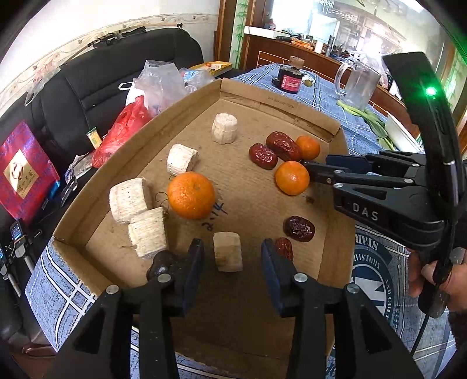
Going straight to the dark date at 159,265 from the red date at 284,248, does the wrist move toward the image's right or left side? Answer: left
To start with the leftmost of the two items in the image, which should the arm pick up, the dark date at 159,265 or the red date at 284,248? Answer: the dark date
